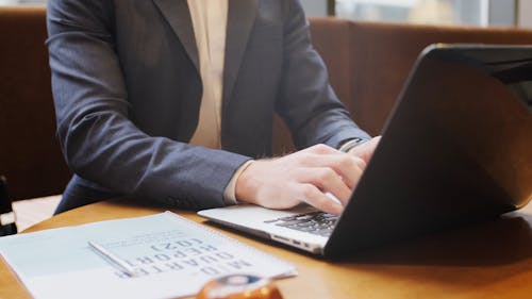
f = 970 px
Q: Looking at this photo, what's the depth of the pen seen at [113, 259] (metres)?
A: The camera is 1.39m from the pen seen at [113, 259].
